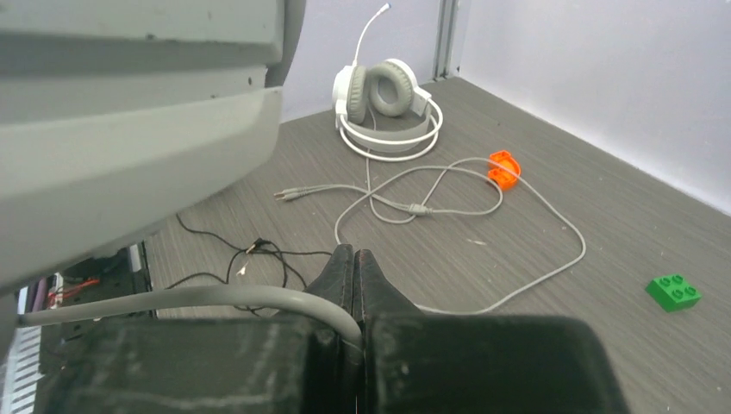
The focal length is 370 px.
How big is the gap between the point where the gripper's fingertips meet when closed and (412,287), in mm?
292

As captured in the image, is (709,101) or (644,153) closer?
(709,101)

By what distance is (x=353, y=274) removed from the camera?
11.1cm

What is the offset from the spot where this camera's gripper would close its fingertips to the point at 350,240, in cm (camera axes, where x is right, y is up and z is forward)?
(-1.1, -1.9, 33.4)

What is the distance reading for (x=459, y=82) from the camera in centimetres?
85.0

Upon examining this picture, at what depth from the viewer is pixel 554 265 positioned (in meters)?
0.446

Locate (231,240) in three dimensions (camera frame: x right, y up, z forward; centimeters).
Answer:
(-17.0, -3.7, 48.8)

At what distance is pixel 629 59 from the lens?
1.863 ft

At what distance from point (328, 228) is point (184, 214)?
21.0 centimetres

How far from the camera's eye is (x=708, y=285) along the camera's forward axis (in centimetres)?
41.9

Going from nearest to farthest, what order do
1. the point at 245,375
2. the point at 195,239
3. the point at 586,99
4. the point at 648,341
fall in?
the point at 245,375 → the point at 648,341 → the point at 195,239 → the point at 586,99

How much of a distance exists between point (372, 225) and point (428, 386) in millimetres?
473

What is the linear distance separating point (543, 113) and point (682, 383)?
527mm

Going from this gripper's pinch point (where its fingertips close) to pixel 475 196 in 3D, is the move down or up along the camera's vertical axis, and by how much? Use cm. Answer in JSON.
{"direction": "up", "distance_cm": 4.0}

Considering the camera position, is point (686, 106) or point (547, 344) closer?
point (547, 344)

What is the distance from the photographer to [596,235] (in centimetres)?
48.1

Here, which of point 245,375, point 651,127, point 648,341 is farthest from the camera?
point 651,127

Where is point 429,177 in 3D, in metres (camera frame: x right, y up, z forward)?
(0.107, 0.053, 0.581)

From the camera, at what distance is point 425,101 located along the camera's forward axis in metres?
0.675

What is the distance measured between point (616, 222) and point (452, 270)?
0.248 metres

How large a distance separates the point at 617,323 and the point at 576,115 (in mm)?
431

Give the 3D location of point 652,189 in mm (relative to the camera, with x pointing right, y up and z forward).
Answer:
(435, 33, 550)

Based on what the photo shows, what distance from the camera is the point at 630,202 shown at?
0.531m

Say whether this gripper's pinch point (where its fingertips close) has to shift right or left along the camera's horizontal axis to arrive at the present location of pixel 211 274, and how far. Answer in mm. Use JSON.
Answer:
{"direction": "left", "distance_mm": 175}

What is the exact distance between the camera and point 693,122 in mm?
526

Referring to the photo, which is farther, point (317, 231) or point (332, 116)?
point (332, 116)

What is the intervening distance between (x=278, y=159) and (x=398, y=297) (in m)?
0.562
